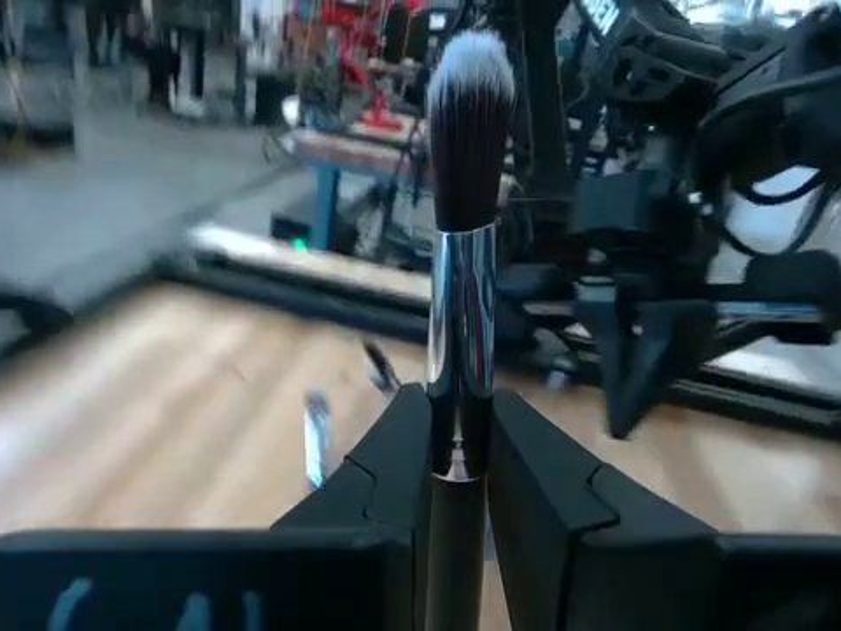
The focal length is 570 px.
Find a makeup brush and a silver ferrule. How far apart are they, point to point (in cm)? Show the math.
Makeup brush: pixel (466, 165), depth ≈ 8.5 cm
Silver ferrule: pixel (463, 297), depth ≈ 9.1 cm
Offset across the image ≈ 2.0 cm
Depth offset = 9.1 - 8.5 = 0.6 cm
Total distance = sqrt(offset across the image^2 + depth offset^2) = sqrt(2.0^2 + 0.6^2) = 2.1 cm
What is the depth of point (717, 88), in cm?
34.1
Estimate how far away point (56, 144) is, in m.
3.973
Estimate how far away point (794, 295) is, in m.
0.270
